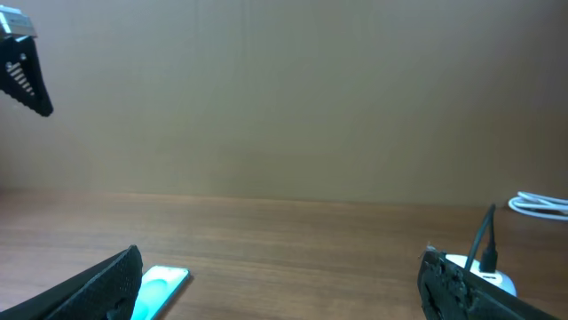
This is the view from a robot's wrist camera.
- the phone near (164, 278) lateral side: Left.
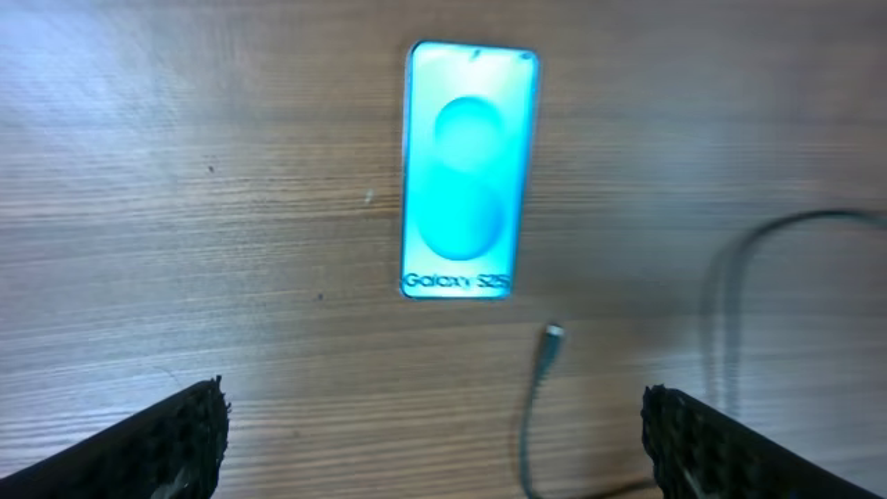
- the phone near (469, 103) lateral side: Right.
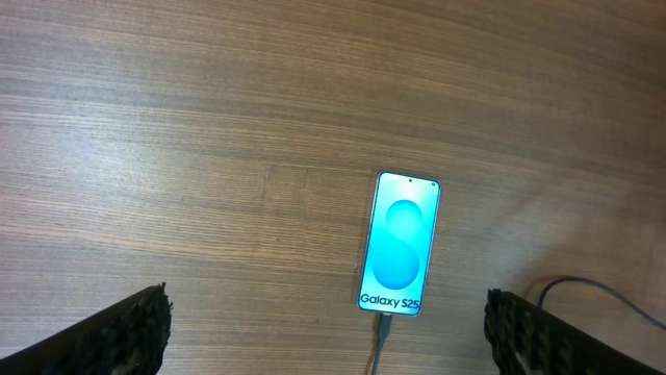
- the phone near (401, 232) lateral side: Right.
